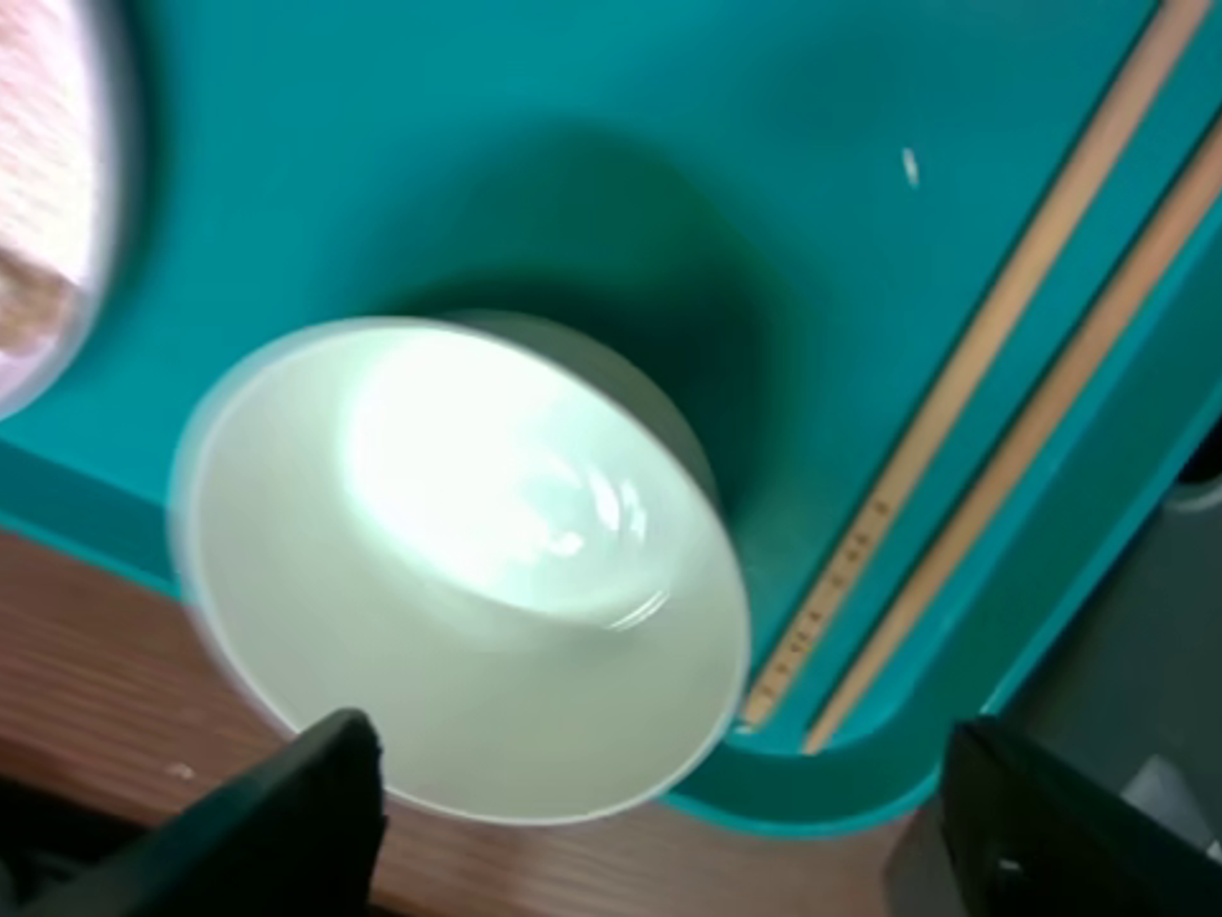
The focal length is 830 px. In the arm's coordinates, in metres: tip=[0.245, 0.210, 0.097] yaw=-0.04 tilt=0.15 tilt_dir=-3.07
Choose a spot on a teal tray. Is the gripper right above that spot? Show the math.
Teal tray: at (609, 166)
Going straight down, the gripper lands at: (731, 409)
Offset right in the picture ≈ -0.027 m
Offset up in the picture ≈ 0.053 m
Picture right, in the arm's axes = (cos(yaw), sin(yaw)) = (cos(-0.04), sin(-0.04)) = (0.999, -0.040)
Picture up, in the arm's axes = (-sin(yaw), cos(yaw)) = (0.040, 0.999)
Move = offset right × picture right + offset up × picture up = -0.027 × (0.999, -0.040) + 0.053 × (0.040, 0.999) = (-0.025, 0.054) m
Target = tip + move = (0.245, 0.210) + (-0.025, 0.054) = (0.220, 0.264) m
Distance to move = √((-0.025)² + 0.054²) = 0.060 m
Lined up (within 0.02 m)? 0.060 ≥ 0.02, so no
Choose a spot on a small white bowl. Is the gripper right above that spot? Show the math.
Small white bowl: at (456, 561)
Going straight down, the gripper lands at: (731, 409)
Offset right in the picture ≈ -0.068 m
Offset up in the picture ≈ -0.044 m
Picture right, in the arm's axes = (cos(yaw), sin(yaw)) = (cos(-0.04), sin(-0.04)) = (0.999, -0.040)
Picture up, in the arm's axes = (-sin(yaw), cos(yaw)) = (0.040, 0.999)
Move = offset right × picture right + offset up × picture up = -0.068 × (0.999, -0.040) + (-0.044) × (0.040, 0.999) = (-0.070, -0.041) m
Target = tip + move = (0.245, 0.210) + (-0.070, -0.041) = (0.175, 0.169) m
Distance to move = √((-0.070)² + (-0.041)²) = 0.081 m
Lined up (within 0.02 m)? 0.081 ≥ 0.02, so no
